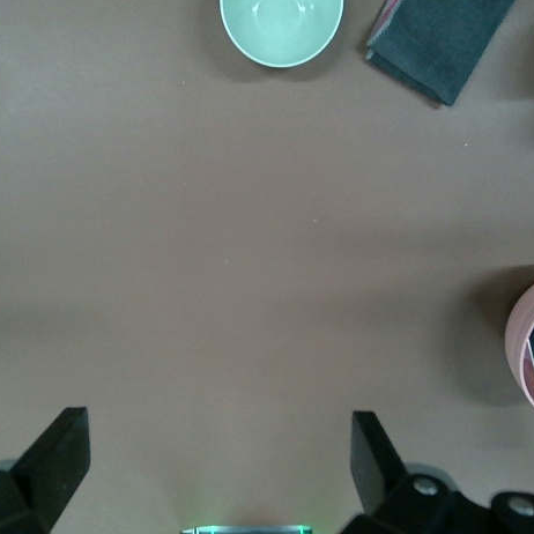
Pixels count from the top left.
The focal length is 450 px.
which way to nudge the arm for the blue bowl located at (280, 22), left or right That's right.
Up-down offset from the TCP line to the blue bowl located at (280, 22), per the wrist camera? Should be 276 mm up.
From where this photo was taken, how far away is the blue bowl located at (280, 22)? The blue bowl located at (280, 22) sits about 480 mm away.
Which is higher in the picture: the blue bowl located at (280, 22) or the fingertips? The blue bowl located at (280, 22) is higher in the picture.
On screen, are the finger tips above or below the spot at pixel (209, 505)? The finger tips appear above the spot at pixel (209, 505) in the picture.
